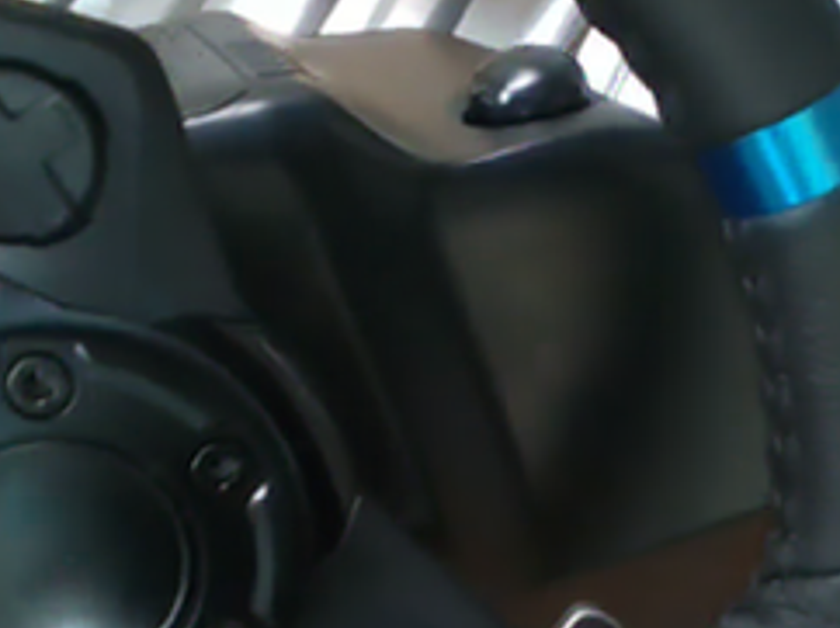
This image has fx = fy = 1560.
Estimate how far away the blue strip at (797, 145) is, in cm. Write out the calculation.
Physical size ≈ 1.1 cm
Edge pixels: (781, 118), (825, 192)
Apparent size = √((825 - 781)² + (192 - 118)²) = 86 px
Distance from the camera = focal length · physical size / apparent size = 1560 · 1.1 / 86 = 20.0 cm
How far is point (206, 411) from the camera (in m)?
0.222
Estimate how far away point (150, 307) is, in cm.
22.5
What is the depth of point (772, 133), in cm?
19.9
